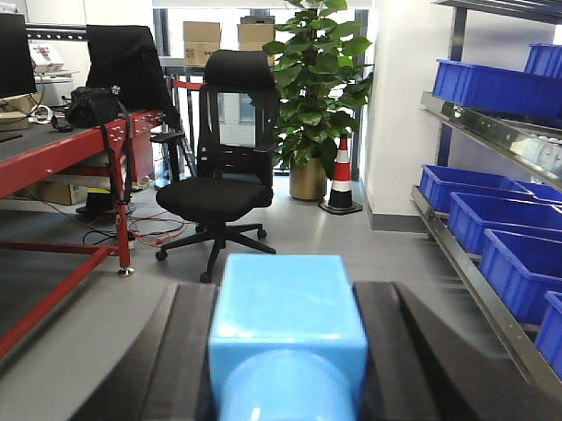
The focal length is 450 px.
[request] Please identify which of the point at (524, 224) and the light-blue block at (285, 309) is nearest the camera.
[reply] The light-blue block at (285, 309).
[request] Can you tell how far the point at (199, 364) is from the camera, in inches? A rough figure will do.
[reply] 3in.
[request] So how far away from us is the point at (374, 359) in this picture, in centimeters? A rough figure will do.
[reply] 8cm.
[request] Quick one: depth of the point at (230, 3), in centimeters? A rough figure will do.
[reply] 317cm.
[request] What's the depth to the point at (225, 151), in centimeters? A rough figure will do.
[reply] 245cm.
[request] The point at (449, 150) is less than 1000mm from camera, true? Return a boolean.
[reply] False
